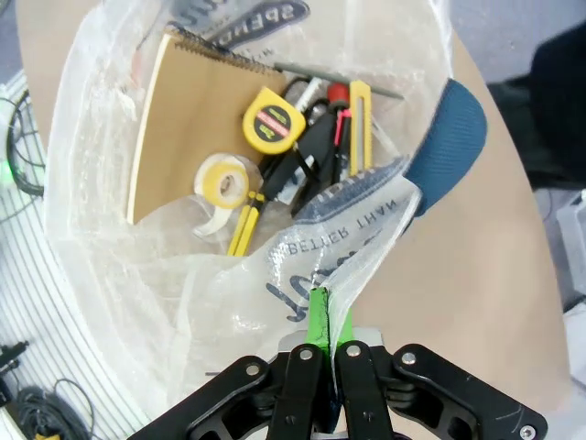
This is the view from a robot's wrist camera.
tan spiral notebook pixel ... [188, 101]
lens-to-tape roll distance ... 31.7 cm
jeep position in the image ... Jeep not visible
